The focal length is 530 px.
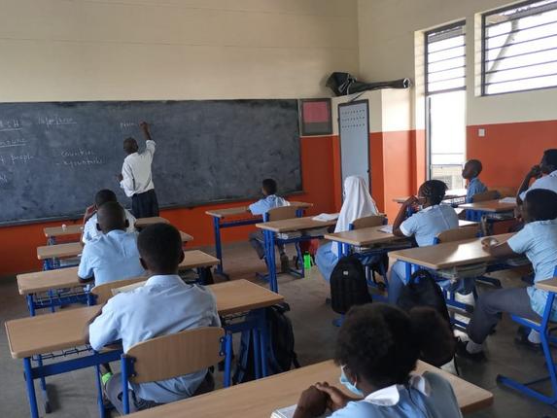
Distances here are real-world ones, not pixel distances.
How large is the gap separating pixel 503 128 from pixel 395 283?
357cm

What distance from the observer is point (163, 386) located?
220 cm

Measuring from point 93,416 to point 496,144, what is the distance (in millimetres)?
5497

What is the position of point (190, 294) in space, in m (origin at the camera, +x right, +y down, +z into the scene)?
(-0.35, 0.34, 2.12)

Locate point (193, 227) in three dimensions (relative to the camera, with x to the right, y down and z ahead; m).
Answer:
(-1.18, 0.27, 7.49)

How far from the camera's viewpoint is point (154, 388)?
86.1 inches

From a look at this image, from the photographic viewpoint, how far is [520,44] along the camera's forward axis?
6.24 meters

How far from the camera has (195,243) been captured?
7.53 metres

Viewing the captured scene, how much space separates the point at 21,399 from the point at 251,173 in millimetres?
4932

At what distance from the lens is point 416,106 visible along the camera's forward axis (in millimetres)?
7849

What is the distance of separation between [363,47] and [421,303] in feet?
20.1

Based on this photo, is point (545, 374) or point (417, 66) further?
point (417, 66)

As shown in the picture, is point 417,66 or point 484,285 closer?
point 484,285

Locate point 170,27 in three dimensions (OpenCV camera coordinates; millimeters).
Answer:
(-1437, -2416, 7134)

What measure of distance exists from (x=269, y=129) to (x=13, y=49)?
3451mm

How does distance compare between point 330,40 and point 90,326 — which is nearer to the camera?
point 90,326

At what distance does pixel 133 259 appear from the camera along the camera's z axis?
10.5ft

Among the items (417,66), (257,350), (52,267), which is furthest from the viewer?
(417,66)

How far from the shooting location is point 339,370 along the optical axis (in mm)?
1794

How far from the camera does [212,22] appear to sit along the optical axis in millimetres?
7408

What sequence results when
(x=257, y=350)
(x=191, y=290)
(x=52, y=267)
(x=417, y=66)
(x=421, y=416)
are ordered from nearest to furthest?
(x=421, y=416), (x=191, y=290), (x=257, y=350), (x=52, y=267), (x=417, y=66)

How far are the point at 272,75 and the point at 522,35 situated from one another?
340 cm

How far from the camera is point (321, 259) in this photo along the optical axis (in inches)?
187
